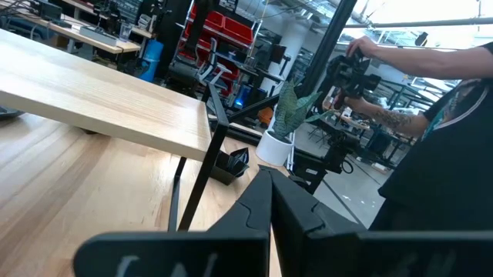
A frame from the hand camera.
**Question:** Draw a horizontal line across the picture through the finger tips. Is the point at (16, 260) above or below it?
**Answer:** Below.

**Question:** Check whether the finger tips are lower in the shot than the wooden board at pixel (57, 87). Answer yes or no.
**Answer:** Yes.

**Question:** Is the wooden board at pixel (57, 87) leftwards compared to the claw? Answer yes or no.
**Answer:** Yes.

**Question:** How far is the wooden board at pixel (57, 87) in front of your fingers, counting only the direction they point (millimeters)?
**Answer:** 138

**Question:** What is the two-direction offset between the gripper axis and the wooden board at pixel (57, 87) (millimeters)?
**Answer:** left: 190, up: 24

